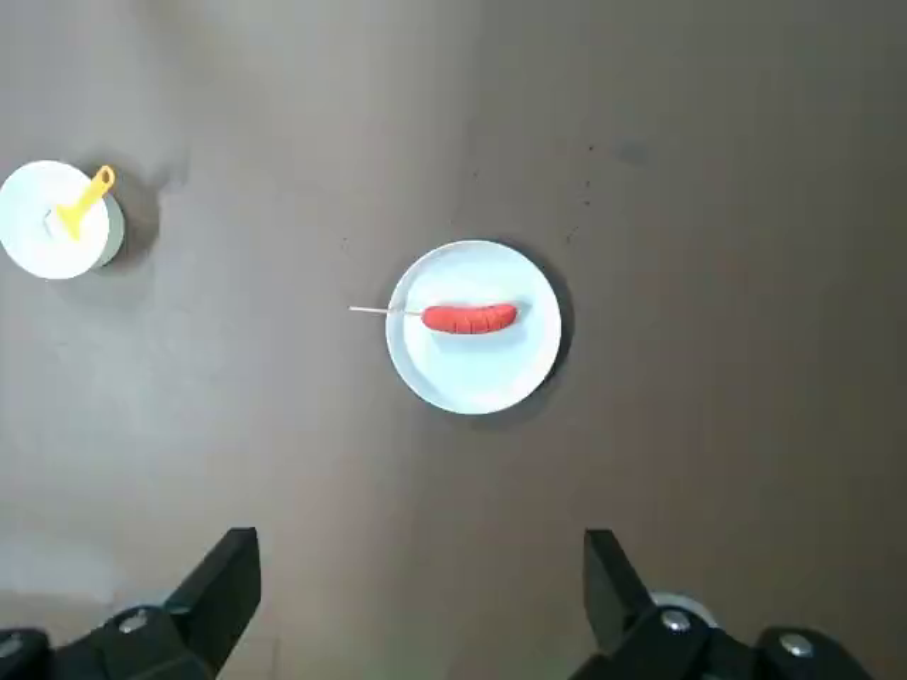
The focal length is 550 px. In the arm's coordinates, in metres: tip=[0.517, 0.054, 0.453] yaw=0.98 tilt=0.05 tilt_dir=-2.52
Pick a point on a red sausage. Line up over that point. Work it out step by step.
Red sausage: pixel (448, 319)
Going straight down, the gripper lands at: (466, 351)
Offset right in the image ≈ -0.017 m
Offset up in the image ≈ 0.037 m
Image right, in the arm's axes = (cos(yaw), sin(yaw)) = (cos(0.98), sin(0.98)) = (0.557, 0.830)
Image up, in the arm's axes = (-sin(yaw), cos(yaw)) = (-0.830, 0.557)
Move = offset right × image right + offset up × image up = -0.017 × (0.557, 0.830) + 0.037 × (-0.830, 0.557) = (-0.040, 0.006) m
New position = tip + move = (0.517, 0.054) + (-0.040, 0.006) = (0.477, 0.060) m
Distance to move = √((-0.040)² + 0.006²) = 0.040 m
Lined up already (within 0.02 m)? 0.040 ≥ 0.02, so no
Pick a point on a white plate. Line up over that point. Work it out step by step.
White plate: pixel (464, 374)
Going straight down, the gripper lands at: (466, 351)
Offset right in the image ≈ -0.003 m
Offset up in the image ≈ -0.025 m
Image right, in the arm's axes = (cos(yaw), sin(yaw)) = (cos(0.98), sin(0.98)) = (0.557, 0.830)
Image up, in the arm's axes = (-sin(yaw), cos(yaw)) = (-0.830, 0.557)
Move = offset right × image right + offset up × image up = -0.003 × (0.557, 0.830) + (-0.025) × (-0.830, 0.557) = (0.019, -0.016) m
New position = tip + move = (0.517, 0.054) + (0.019, -0.016) = (0.536, 0.038) m
Distance to move = √(0.019² + (-0.016)²) = 0.025 m
Lined up already (within 0.02 m)? 0.025 ≥ 0.02, so no
